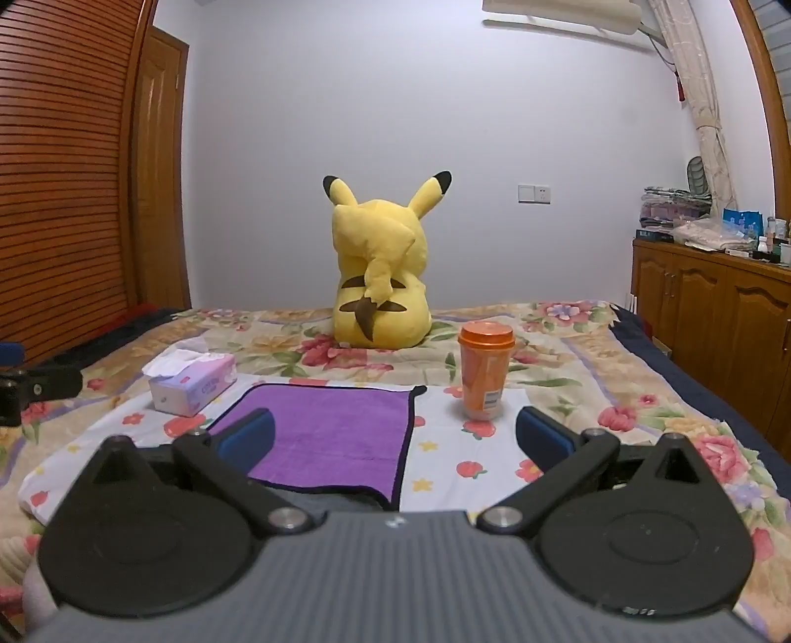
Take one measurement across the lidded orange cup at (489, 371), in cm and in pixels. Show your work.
True size ≈ 6.6 cm
Opposite edges: (461, 371), (507, 371)
Apparent size = 507 − 461 = 46 px
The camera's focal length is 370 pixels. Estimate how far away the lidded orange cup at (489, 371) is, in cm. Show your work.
Depth = focal length × true size / apparent size = 370 × 6.6 / 46 = 53.1 cm
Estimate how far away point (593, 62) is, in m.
1.400
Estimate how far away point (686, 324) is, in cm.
120.5
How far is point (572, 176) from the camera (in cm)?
161.7
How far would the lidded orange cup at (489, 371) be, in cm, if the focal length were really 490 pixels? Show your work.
Depth = focal length × true size / apparent size = 490 × 6.6 / 46 = 70.3 cm
